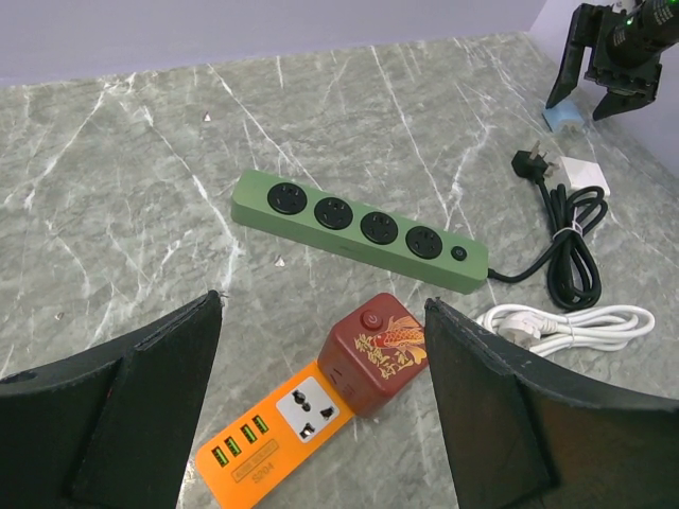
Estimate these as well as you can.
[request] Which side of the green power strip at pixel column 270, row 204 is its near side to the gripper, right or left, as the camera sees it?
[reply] Right.
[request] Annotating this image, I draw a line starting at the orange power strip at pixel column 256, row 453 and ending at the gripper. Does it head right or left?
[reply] Right.
